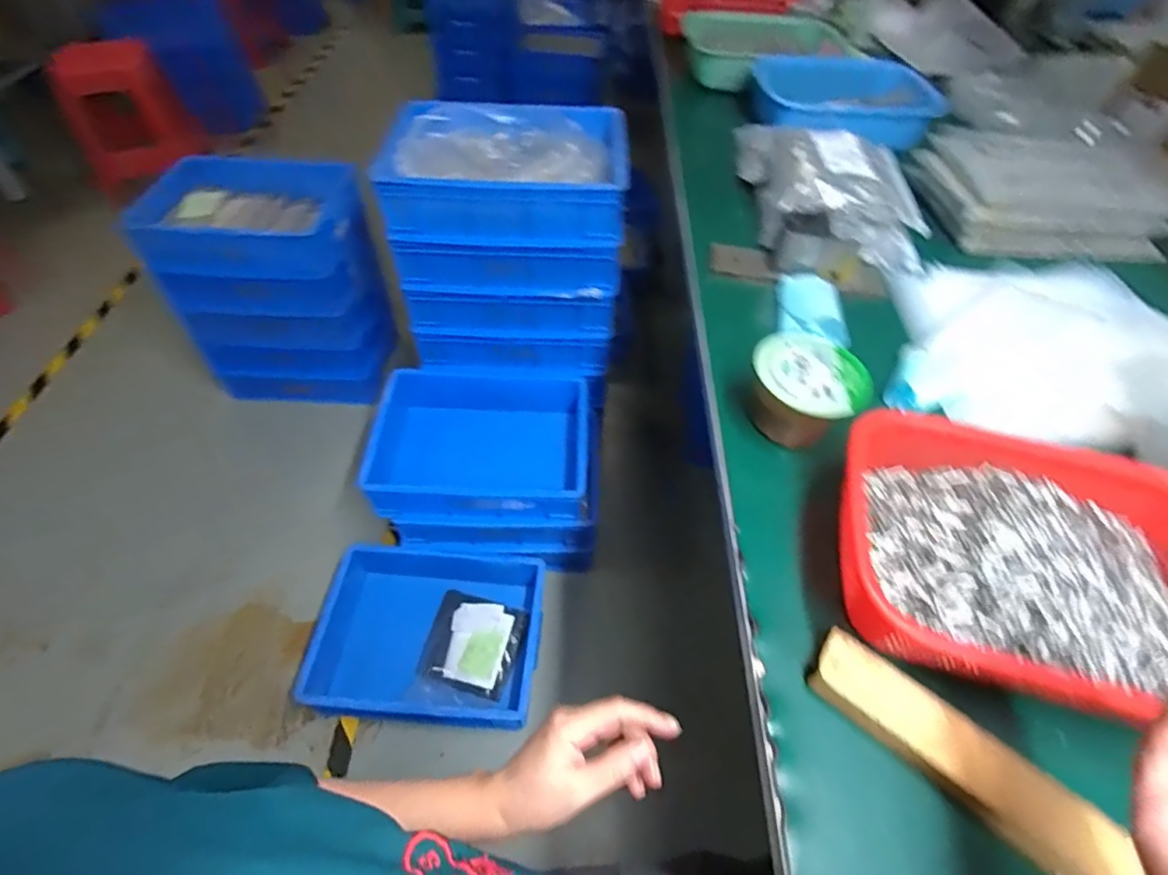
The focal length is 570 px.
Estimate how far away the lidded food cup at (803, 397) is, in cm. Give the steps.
Opposite edges: (750, 394), (874, 393)
Real size ≈ 11.9 cm
Size in the image = sqrt((874 - 750)^2 + (394 - 393)^2) = 124 px
Distance = focal length * real size / size in the image = 570 * 11.9 / 124 = 54.7 cm
